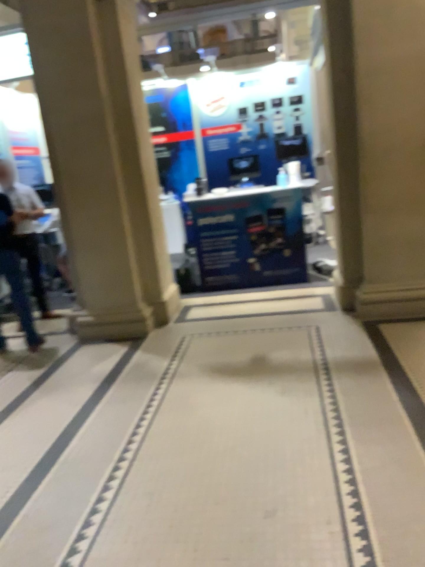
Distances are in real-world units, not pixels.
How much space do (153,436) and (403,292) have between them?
2.52 meters

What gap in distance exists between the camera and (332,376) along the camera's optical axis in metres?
3.15

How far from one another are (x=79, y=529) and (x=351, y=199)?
3226 millimetres

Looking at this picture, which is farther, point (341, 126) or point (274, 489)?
point (341, 126)

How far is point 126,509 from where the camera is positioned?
2166 mm

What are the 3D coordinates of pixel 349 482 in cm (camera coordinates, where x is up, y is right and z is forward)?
(-92, 62, 214)

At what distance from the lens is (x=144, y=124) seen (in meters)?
4.47

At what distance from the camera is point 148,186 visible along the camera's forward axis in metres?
4.52

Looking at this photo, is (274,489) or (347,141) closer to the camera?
(274,489)

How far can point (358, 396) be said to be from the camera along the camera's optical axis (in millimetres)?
2855

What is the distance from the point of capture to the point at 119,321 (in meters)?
4.57

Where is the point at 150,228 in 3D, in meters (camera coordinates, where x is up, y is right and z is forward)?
(0.47, -0.58, 4.59)

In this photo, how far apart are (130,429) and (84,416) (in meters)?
0.41

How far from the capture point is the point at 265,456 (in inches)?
95.1

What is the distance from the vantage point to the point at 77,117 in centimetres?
418

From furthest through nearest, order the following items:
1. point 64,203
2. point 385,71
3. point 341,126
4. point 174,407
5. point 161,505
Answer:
point 64,203
point 341,126
point 385,71
point 174,407
point 161,505

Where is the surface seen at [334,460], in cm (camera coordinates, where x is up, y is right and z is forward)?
(-88, 59, 231)

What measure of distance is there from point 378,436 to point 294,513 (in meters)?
0.70

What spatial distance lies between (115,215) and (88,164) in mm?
507

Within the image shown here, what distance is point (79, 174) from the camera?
4.28 metres

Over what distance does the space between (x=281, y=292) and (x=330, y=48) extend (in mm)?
2197

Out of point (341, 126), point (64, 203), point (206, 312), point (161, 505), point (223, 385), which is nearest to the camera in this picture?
point (161, 505)

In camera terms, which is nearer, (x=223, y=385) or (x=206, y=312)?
(x=223, y=385)
